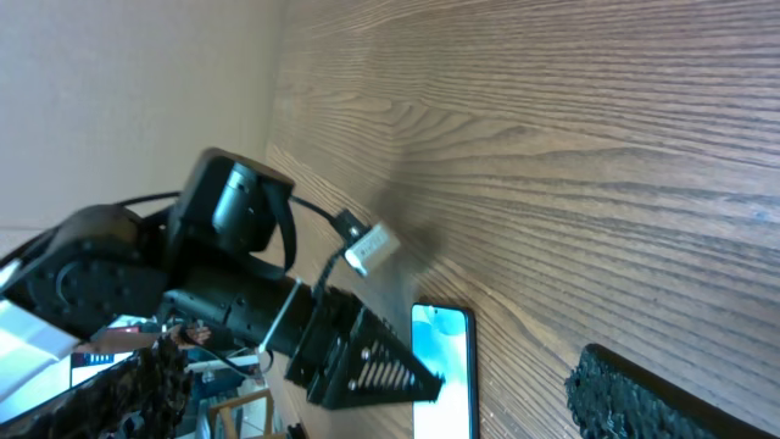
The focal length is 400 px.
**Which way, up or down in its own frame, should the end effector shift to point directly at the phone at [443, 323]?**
Down.

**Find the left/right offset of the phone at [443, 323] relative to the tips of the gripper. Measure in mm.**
44 millimetres right.

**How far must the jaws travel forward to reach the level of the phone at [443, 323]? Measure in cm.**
Approximately 18.4 centimetres.

